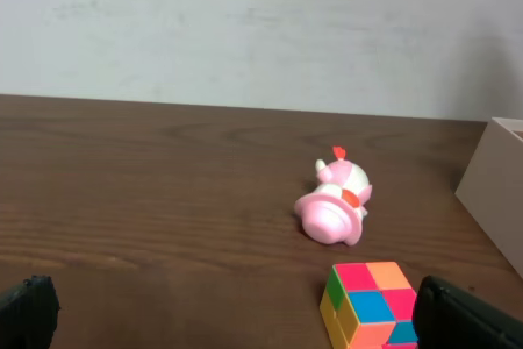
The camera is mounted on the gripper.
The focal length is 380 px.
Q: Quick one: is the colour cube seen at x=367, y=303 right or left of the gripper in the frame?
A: right
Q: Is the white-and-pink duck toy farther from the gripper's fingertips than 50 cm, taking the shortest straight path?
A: no
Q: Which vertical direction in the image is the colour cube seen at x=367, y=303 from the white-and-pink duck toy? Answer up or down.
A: down
